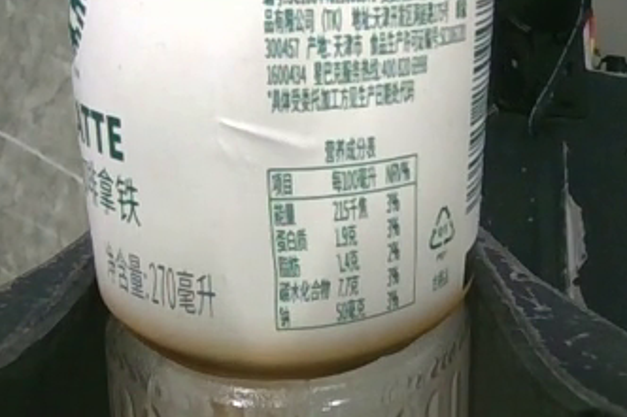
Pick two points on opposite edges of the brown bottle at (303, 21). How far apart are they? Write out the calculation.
Physical size ≈ 4.5 cm
Endpoints: (70, 21), (490, 21)
Size in the image = 490 - 70 = 420 px
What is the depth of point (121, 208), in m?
0.088
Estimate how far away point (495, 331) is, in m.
0.099
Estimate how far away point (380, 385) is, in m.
0.094
